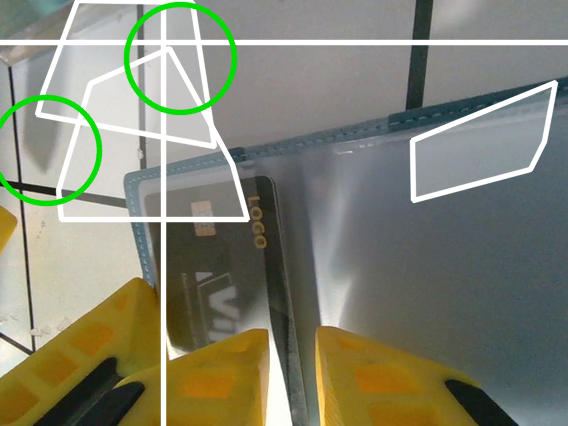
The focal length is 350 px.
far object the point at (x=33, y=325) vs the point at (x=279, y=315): point at (x=33, y=325)
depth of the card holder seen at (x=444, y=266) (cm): 8
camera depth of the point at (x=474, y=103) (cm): 8
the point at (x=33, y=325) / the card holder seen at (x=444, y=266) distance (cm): 22
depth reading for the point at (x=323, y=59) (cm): 10
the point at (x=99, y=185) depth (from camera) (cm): 15
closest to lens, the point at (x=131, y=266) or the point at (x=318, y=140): point at (x=318, y=140)
